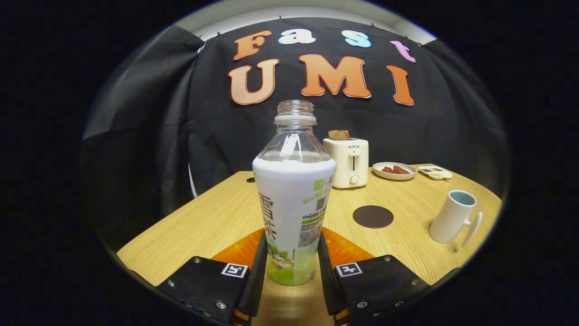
What is the range offset of the cream toaster @ (348, 162) behind the point @ (244, 249)? Report lengths in centimetres. A rough figure will do. 31 centimetres
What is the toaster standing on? The toaster is standing on the wooden table.
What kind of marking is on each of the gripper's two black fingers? Each finger has a small square black and white marker on it.
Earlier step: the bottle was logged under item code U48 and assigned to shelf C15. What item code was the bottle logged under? The bottle was logged under item code U48.
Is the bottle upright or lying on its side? The bottle is upright.
